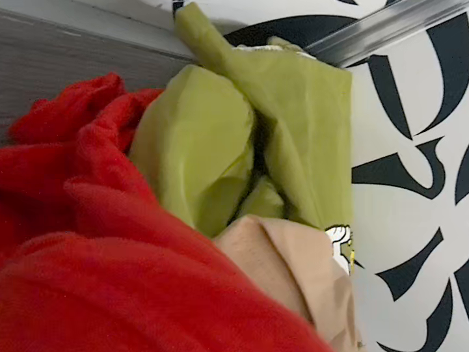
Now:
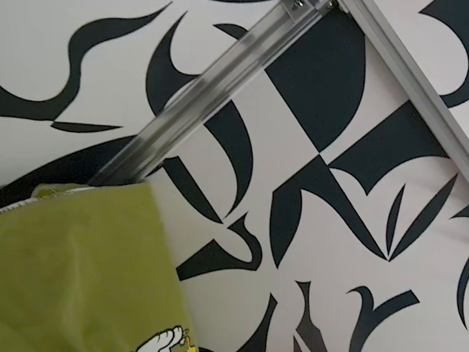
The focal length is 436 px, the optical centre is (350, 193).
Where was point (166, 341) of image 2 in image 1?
[339, 236]
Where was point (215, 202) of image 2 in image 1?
[411, 116]
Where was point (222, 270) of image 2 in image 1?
[395, 187]
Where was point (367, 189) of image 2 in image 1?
out of view
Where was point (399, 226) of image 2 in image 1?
out of view
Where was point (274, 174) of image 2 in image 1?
out of view
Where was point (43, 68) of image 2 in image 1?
out of view
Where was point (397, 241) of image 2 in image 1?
out of view
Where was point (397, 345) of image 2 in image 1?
out of view
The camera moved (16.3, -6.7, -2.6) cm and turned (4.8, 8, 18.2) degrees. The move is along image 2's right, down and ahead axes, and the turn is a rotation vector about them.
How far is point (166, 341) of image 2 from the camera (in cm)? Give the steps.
Match in image 1: (339, 236)
Lens distortion: small, but non-square pixels can throw off triangulation
Depth ≈ 53.7 cm
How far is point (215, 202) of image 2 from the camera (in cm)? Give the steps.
Match in image 1: (411, 116)
Lens distortion: small
Without the rotation = (411, 116) rotated by (-4.8, -8, -18.2) degrees = (330, 148)
Shift in x = 330 − 215 = 115 px
Pixels from centre = 330 − 350 = -20 px
Depth = (focal length × move right − pixels from centre × move ahead) ÷ shift = (436 × 16.3 − (-20) × (-2.6)) ÷ 115 = (7106.8 − 52) ÷ 115 = 7054.8 ÷ 115 = 61.3 cm
